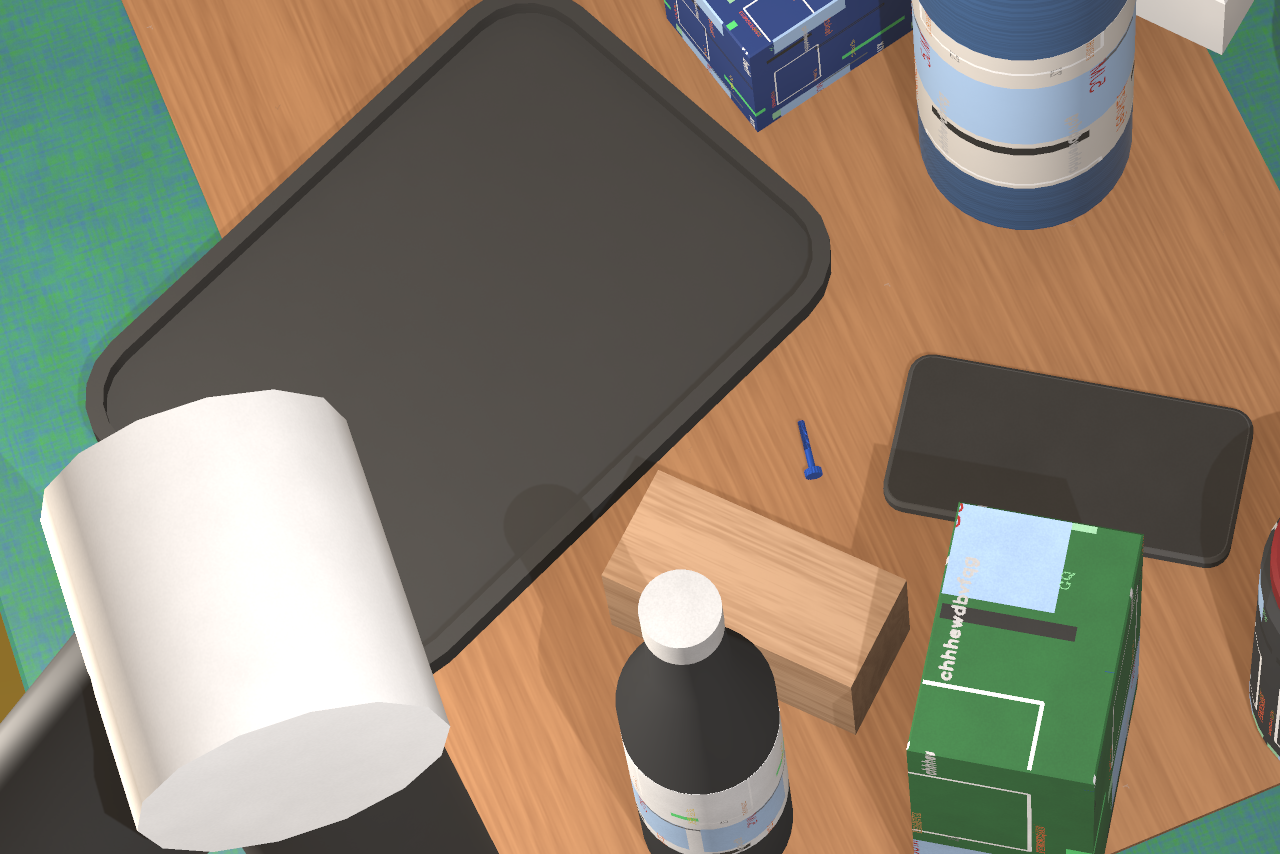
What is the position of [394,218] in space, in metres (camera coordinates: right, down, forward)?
(-0.102, -0.086, 2.260)

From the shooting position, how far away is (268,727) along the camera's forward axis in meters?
1.423

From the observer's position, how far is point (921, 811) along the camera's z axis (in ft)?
6.720

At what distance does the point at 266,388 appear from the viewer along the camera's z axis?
2234 millimetres

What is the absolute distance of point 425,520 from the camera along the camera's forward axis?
2.207 m

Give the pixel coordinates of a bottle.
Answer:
[702, 728]

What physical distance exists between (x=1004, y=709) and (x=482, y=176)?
39.7 centimetres

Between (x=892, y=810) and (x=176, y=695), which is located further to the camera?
(x=892, y=810)

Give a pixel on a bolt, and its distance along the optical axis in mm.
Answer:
(811,469), 2199 mm

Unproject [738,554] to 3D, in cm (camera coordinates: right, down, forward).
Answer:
(3.9, 5.0, 213.6)

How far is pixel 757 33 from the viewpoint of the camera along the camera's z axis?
2.206 m

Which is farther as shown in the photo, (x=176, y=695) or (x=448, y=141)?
(x=448, y=141)

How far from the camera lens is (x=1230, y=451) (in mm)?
2188

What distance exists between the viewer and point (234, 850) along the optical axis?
2164mm

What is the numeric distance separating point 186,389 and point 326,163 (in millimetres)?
112

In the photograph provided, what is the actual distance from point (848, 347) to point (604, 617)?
0.152m

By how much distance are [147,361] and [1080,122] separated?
1.301 ft

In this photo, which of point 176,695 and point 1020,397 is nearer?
point 176,695

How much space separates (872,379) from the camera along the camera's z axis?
7.284 feet
